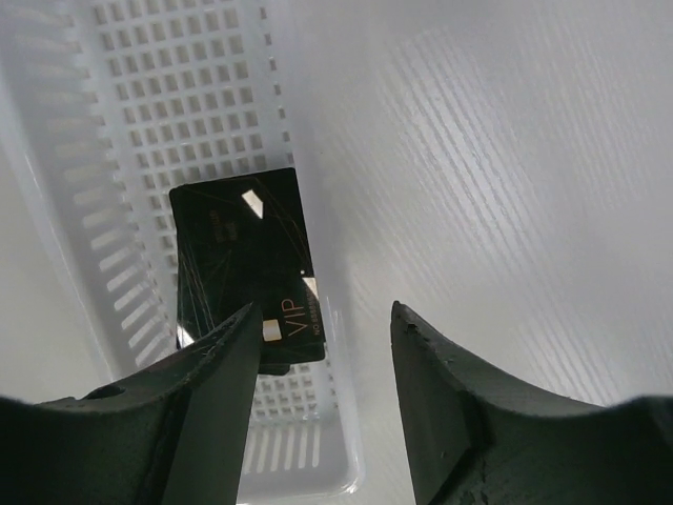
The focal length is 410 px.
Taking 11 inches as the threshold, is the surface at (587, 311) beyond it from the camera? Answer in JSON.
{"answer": false}
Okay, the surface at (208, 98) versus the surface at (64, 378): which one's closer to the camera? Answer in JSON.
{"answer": "surface at (208, 98)"}
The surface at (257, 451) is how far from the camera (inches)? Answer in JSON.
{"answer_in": 9.0}
